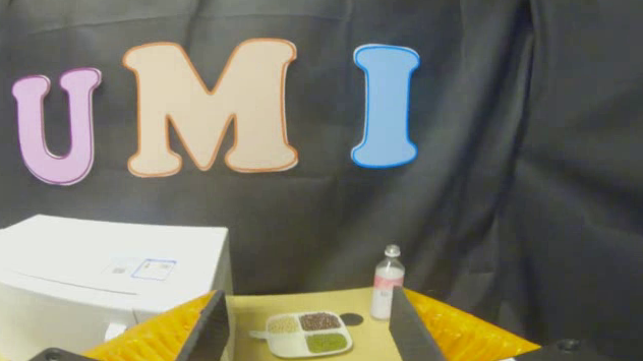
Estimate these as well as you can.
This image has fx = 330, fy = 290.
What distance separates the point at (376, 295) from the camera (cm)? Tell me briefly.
Maybe 65.5 cm.
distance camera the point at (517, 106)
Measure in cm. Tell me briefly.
Roughly 75.5 cm from the viewpoint.
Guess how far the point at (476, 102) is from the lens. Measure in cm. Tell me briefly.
Roughly 72.4 cm.
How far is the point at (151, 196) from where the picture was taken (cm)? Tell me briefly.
Estimated at 64.6 cm.
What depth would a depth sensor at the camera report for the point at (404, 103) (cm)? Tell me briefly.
Its depth is about 70.4 cm.
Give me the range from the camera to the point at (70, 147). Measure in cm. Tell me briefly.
The camera is 58.8 cm from the point at (70, 147).
